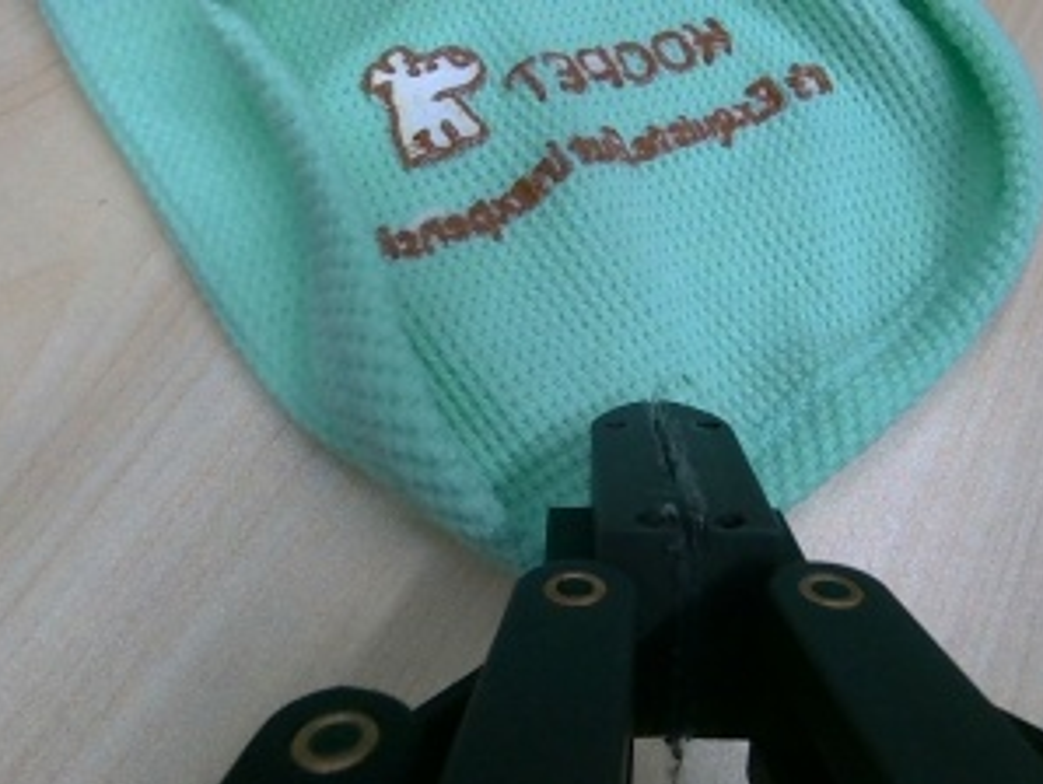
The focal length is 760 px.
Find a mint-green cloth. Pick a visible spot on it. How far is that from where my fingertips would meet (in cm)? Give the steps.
Where the fingertips would meet: at (653, 470), depth: about 11.4 cm
Mint-green cloth: at (533, 215), depth: about 12.5 cm
Ahead = object depth - fingertip depth = 12.5 - 11.4 = 1.1 cm
Right of the fingertips: about -1.9 cm
Down from the fingertips: about -4.1 cm
Distance = sqrt(ahead^2 + right^2 + down^2) = sqrt(1.1^2 + (-1.9)^2 + (-4.1)^2) = 4.7 cm
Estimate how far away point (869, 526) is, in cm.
12.0
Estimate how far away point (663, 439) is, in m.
0.089
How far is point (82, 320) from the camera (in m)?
0.113
